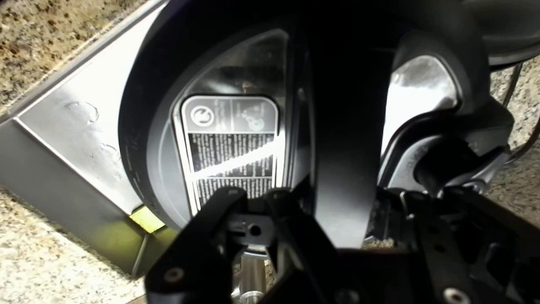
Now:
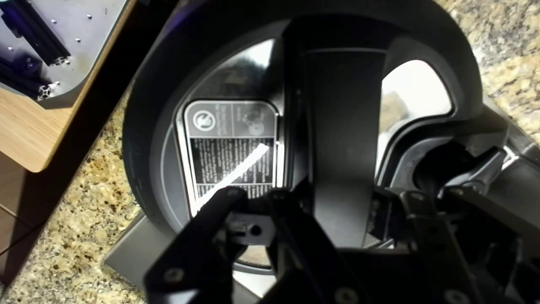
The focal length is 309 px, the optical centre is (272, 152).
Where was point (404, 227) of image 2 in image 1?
on the gripper
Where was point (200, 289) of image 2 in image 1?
on the gripper
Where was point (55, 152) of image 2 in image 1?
out of view
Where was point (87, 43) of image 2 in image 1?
out of view
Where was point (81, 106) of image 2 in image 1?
out of view
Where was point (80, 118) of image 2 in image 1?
out of view
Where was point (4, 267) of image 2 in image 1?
out of view
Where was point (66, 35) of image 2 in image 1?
out of view
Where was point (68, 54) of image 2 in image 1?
out of view
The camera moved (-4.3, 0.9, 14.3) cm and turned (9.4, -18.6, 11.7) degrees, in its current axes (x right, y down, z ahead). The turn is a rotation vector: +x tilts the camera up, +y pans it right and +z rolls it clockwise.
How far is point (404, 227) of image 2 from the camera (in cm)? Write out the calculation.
Match in image 1: it moves with the camera, so can't triangulate
Estimated depth: about 9.8 cm
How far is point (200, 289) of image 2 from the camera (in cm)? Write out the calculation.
Match in image 1: it moves with the camera, so can't triangulate
Estimated depth: about 8.3 cm
